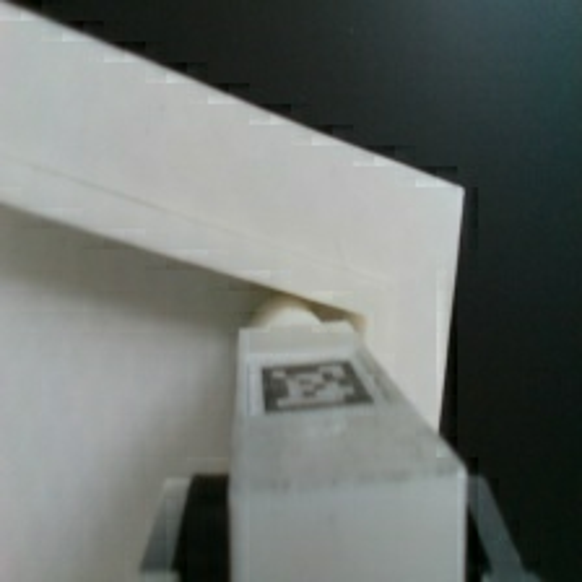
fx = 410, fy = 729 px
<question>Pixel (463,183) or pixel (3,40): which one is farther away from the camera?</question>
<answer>pixel (463,183)</answer>
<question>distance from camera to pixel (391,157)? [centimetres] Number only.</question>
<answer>15.0</answer>
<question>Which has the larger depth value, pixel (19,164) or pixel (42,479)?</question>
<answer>pixel (42,479)</answer>
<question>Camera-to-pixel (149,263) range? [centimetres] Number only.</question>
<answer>13.8</answer>
